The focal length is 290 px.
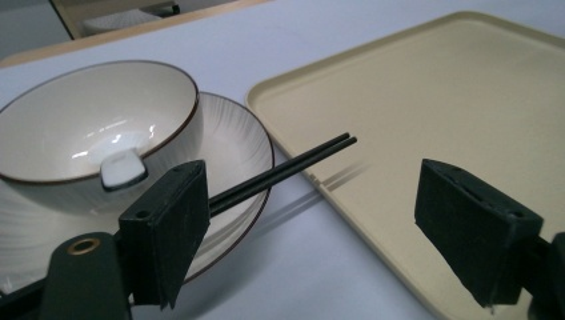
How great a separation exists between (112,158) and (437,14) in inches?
19.15

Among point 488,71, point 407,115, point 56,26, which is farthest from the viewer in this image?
point 56,26

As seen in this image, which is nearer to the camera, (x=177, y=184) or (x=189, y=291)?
(x=177, y=184)

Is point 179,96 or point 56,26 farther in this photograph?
point 56,26

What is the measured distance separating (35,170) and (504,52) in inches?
18.37

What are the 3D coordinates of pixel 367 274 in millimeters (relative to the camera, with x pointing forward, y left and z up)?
(173, -51, -68)

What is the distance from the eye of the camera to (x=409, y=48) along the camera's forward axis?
357mm

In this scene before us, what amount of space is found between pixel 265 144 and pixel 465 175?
0.469 feet

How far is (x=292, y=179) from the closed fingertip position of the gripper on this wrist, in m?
0.110

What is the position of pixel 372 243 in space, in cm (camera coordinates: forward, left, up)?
(17.7, -5.5, -5.1)

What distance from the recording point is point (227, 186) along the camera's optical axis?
0.704 ft

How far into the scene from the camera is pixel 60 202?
0.142 meters

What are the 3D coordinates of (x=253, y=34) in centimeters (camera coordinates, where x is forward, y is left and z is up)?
(39.8, 4.0, 17.4)

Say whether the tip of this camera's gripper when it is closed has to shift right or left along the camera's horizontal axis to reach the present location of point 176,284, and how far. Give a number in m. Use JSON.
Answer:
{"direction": "left", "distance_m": 0.036}

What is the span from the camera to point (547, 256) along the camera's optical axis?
0.201 feet

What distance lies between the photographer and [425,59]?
339 millimetres

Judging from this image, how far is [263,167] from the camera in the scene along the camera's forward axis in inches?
8.06

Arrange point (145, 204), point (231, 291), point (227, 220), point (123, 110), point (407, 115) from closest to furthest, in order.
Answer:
point (145, 204) < point (231, 291) < point (227, 220) < point (123, 110) < point (407, 115)

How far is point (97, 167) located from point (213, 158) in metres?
0.080

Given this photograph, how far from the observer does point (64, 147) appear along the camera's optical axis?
0.602 ft

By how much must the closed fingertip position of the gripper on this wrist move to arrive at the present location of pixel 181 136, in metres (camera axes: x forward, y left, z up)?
(0.045, 0.065, 0.020)

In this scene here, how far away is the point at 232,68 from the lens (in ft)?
1.104

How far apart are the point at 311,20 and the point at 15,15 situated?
120.4cm

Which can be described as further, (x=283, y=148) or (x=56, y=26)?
(x=56, y=26)

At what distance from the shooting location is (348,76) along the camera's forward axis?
0.316 metres

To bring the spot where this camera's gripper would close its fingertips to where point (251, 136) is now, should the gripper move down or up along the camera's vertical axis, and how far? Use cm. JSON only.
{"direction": "up", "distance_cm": 2.6}

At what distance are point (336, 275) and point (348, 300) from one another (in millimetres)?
15
